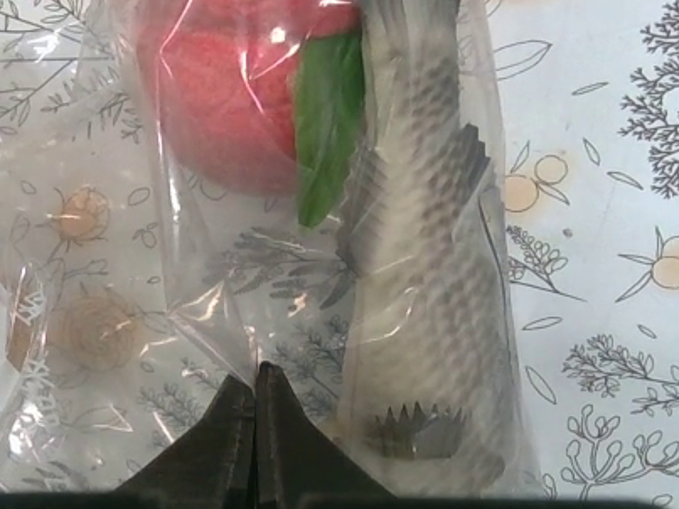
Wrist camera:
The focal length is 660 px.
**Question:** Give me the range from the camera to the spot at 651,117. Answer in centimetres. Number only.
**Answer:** 18.9

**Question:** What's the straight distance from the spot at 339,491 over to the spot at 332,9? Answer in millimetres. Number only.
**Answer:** 97

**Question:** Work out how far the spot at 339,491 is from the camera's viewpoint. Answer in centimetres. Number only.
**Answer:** 8.0

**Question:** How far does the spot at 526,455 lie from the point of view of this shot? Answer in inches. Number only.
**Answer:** 8.0

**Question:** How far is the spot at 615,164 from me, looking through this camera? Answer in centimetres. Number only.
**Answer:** 19.2

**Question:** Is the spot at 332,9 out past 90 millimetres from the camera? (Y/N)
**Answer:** Y

